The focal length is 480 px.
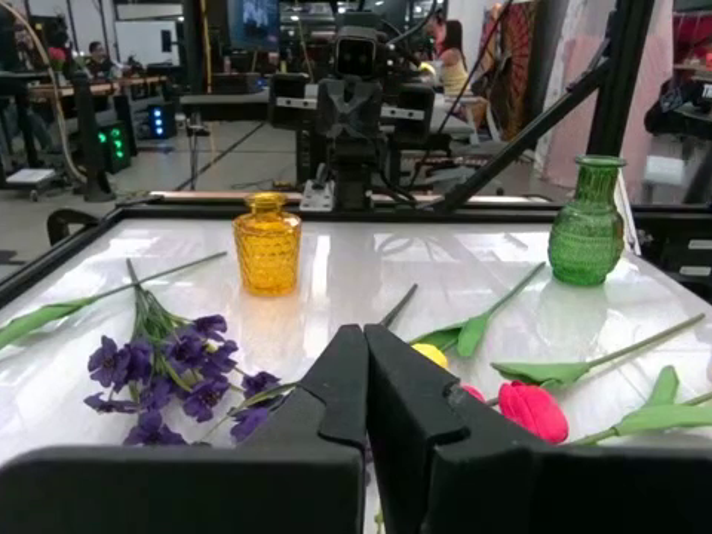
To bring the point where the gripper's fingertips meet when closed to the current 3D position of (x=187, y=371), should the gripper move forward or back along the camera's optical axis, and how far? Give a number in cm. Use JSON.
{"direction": "forward", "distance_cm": 19.8}

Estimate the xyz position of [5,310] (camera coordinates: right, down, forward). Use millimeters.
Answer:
(-354, 44, 453)

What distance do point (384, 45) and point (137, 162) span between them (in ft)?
16.883

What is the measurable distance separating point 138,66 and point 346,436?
620.4cm

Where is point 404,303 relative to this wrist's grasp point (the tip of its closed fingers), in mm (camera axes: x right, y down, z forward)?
(46, 17, 384)

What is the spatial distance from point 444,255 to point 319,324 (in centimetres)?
23.5

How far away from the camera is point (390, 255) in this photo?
0.620 meters

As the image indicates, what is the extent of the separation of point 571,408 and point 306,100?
1.377 feet

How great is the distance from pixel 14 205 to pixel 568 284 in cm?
442.1

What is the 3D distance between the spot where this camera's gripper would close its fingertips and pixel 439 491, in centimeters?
5.2

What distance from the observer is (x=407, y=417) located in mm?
70

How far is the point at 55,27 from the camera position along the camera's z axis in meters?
4.280

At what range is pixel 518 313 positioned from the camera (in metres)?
0.484

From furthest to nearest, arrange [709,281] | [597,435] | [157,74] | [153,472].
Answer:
1. [157,74]
2. [709,281]
3. [597,435]
4. [153,472]

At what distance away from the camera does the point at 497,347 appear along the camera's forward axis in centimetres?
42.5

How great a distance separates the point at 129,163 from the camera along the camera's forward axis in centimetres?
495.5

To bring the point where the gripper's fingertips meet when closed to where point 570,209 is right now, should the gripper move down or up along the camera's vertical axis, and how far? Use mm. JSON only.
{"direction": "up", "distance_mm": 81}

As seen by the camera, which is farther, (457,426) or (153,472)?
(457,426)

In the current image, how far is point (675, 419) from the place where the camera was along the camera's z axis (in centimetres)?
32.2

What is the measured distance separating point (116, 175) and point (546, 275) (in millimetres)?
4841

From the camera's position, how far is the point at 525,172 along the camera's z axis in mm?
4899

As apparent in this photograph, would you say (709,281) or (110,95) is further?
(110,95)

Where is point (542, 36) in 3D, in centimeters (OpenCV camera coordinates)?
(163.2, -204.0, 438.1)

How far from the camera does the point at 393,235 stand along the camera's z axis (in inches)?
27.28

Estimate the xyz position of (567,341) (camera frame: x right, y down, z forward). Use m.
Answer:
(0.186, 0.066, 0.439)

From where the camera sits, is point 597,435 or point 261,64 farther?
point 261,64

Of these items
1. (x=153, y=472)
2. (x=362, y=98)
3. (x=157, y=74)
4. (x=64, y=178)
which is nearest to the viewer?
(x=153, y=472)
